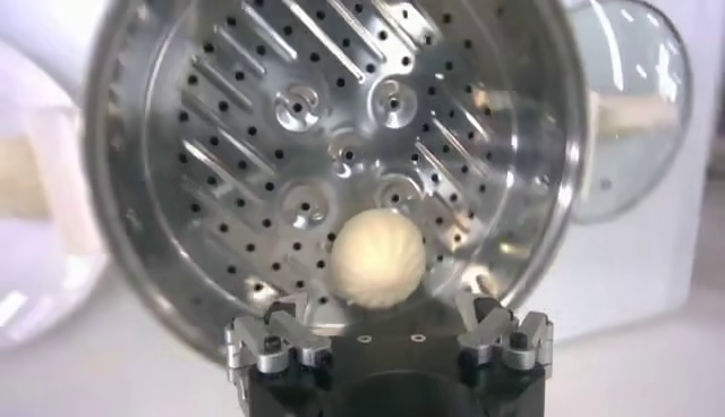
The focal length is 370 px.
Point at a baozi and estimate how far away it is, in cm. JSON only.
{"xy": [376, 260], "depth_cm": 24.7}
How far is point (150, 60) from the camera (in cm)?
22.5
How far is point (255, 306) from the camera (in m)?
0.288
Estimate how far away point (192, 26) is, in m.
0.235
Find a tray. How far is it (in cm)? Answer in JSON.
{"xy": [341, 136], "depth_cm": 28.0}
